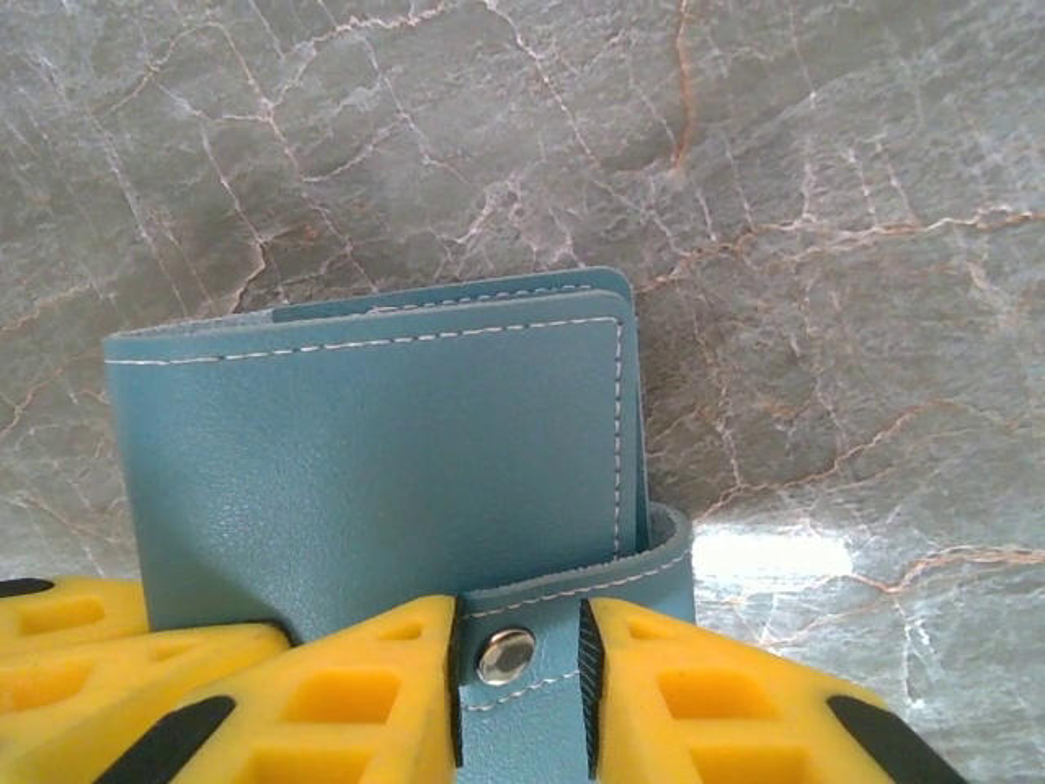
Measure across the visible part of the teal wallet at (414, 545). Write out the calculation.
True size ~ 8.2 cm
Edge pixels: (144, 581), (677, 512)
Apparent size = sqrt((677 - 144)**2 + (581 - 512)**2) = 537 px
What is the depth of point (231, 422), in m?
0.083
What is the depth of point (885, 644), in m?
0.111
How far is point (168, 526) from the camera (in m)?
0.086
